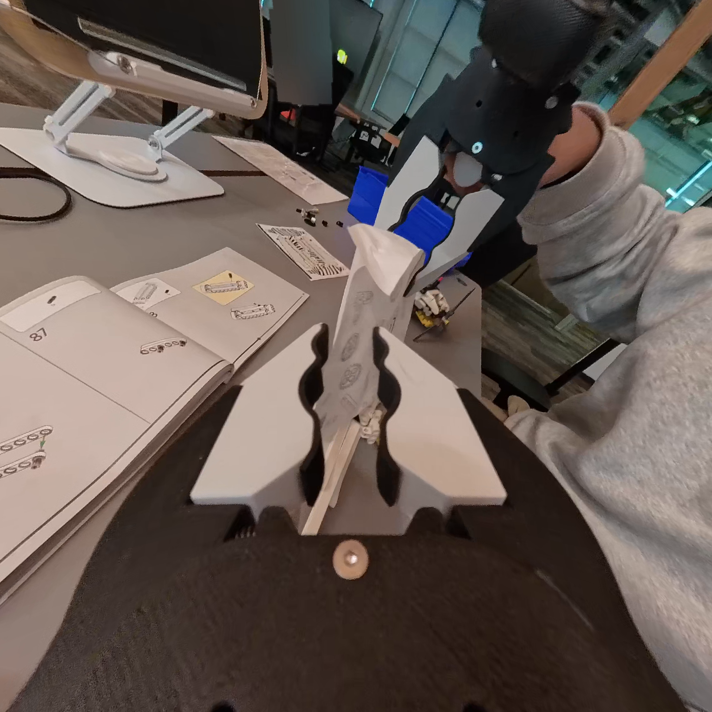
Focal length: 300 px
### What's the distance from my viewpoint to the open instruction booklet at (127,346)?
0.205 m

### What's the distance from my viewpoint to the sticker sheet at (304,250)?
0.500 m

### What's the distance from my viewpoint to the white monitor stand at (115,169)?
0.392 m

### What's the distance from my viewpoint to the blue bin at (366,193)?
0.710 m

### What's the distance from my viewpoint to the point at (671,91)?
3.791 m

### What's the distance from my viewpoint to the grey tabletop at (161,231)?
0.362 m

